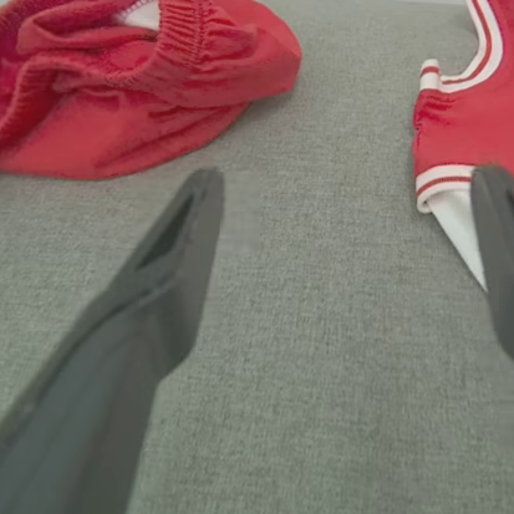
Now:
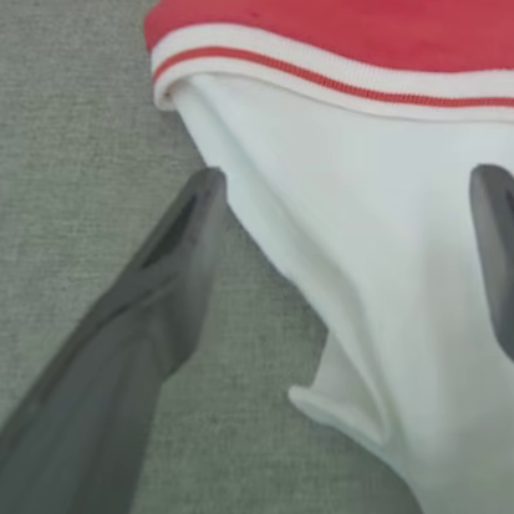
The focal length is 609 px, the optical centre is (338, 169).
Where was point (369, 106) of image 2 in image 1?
out of view
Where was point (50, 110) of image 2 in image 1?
[286, 292]
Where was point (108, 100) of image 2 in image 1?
[330, 287]
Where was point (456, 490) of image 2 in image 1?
out of view
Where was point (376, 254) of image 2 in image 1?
out of view
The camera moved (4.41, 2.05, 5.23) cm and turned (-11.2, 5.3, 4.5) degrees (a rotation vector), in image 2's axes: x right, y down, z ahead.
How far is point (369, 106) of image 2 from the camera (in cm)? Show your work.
Match in image 1: out of view, so can't triangulate
Estimated depth ~ 14.9 cm
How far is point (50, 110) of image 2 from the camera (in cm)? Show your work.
Match in image 1: (286, 292)
Lens distortion: small
Without the rotation = (286, 292) rotated by (11.2, -5.3, -4.5) degrees = (235, 178)
Shift in x = 235 - 50 = 185 px
Pixels from centre = 235 - 338 = -103 px
Depth = (focal length * move right - pixels from centre * move ahead) / shift = (609 * 4.41 - (-103) * 5.23) / 185 = (2685.69 - (-538.69)) / 185 = 3224.38 / 185 = 17.4 cm
